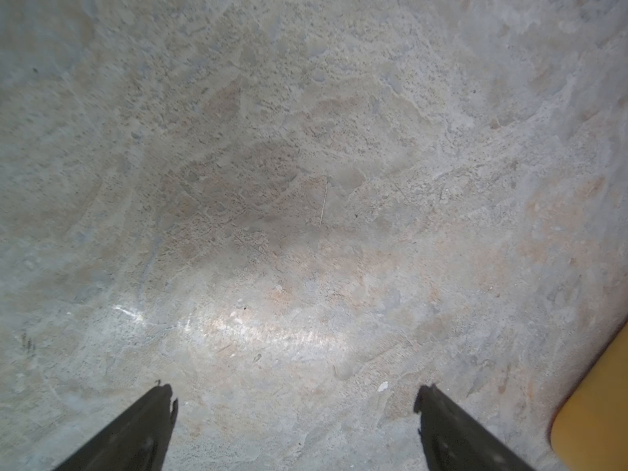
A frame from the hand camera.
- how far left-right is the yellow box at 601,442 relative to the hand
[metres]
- 0.283 metres right
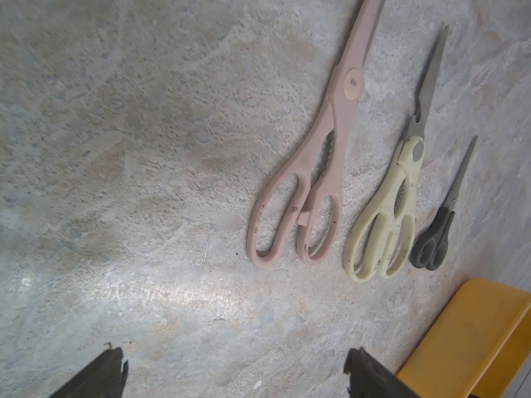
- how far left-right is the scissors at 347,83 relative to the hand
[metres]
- 0.068 metres right
